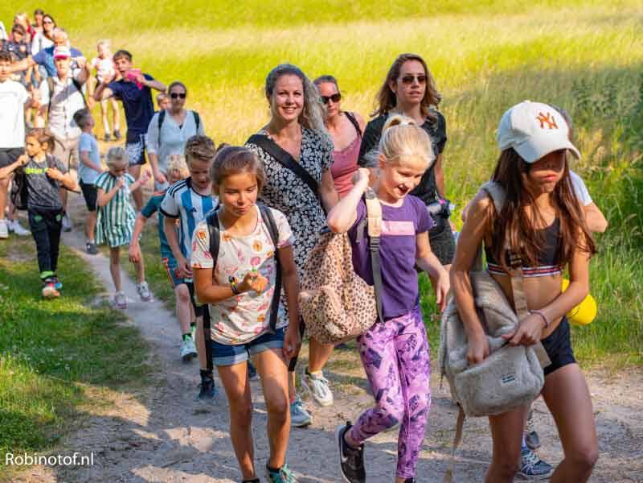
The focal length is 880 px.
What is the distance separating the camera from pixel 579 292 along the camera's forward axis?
12.2ft

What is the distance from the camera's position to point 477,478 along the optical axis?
16.3 ft

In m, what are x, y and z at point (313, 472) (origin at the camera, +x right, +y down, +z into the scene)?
(-0.05, 1.35, 5.12)

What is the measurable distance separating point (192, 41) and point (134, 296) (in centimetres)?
2186

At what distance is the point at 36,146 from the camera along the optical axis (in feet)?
30.7

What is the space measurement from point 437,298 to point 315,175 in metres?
1.19

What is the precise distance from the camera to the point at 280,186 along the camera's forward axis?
532cm

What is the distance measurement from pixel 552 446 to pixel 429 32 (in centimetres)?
2045

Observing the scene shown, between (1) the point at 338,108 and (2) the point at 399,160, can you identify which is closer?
(2) the point at 399,160

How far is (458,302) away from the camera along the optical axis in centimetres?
377

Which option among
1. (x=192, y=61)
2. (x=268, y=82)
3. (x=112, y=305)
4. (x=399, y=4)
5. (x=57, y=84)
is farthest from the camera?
(x=399, y=4)

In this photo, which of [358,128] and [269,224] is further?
[358,128]

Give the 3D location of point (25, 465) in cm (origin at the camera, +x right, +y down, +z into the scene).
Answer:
(-175, 132, 517)

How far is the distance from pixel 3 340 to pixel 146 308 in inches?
65.0

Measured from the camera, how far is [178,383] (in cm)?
675

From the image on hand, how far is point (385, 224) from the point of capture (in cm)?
453

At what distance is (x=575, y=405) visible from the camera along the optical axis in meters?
3.60

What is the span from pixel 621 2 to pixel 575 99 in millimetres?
20293

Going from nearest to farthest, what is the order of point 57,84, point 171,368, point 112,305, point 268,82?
point 268,82 < point 171,368 < point 112,305 < point 57,84

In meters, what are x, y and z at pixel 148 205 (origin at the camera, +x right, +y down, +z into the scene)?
(-1.40, -0.29, 7.10)

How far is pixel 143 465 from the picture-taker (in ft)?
17.3

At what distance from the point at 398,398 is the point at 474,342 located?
0.90 m

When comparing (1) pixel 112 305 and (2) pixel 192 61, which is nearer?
(1) pixel 112 305
